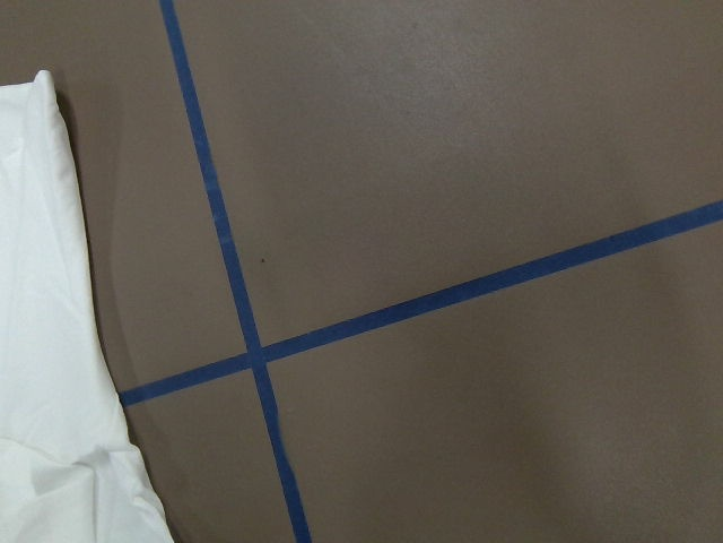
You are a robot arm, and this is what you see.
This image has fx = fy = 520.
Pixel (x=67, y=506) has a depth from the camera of 13 in.
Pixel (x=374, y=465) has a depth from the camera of 12 in.
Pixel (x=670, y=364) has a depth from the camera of 11 in.
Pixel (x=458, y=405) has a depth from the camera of 12 in.
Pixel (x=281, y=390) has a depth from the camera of 13 in.
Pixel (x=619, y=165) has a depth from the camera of 11 in.
